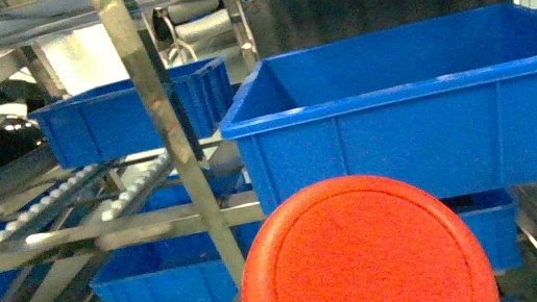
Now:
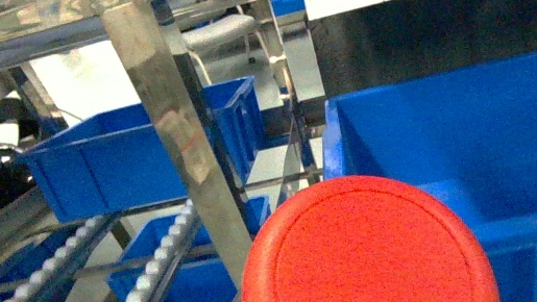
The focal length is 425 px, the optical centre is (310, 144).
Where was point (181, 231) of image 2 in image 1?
[157, 169]
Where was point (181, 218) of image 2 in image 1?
[158, 159]
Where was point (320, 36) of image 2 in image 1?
[252, 13]
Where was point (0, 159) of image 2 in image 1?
[13, 127]
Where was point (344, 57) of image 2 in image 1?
[271, 28]
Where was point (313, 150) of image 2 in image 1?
hidden
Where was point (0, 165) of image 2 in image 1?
[13, 131]
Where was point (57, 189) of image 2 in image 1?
[61, 141]
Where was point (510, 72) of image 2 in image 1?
[390, 38]
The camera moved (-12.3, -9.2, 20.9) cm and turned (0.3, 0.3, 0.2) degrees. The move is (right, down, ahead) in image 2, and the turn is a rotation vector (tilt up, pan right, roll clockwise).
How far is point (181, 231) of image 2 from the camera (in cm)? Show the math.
Same point in image 1: (157, 169)
Lens distortion: small
Corrected for the turn = (157, 169) rotated by (-0.3, -0.3, -0.2) degrees = (155, 172)
Shift in y = 172 - 231 = -59 px
Pixels from centre = 172 - 144 = 28 px
Depth = (focal length * move down - pixels from centre * move ahead) / shift = (425 * (-9.2) - 28 * 20.9) / (-59) = (-3910 - 585.2) / (-59) = -4495.2 / (-59) = 76.2 cm
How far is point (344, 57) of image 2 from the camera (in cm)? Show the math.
Same point in image 1: (271, 28)
Lens distortion: small
Corrected for the turn = (271, 28) rotated by (-0.3, -0.3, -0.2) degrees = (268, 30)
Shift in x = 268 - 344 = -76 px
Pixels from centre = 268 - 310 = -42 px
Depth = (focal length * move right - pixels from centre * move ahead) / shift = (425 * (-12.3) - (-42) * 20.9) / (-76) = (-5227.5 - (-877.8)) / (-76) = -4349.7 / (-76) = 57.2 cm
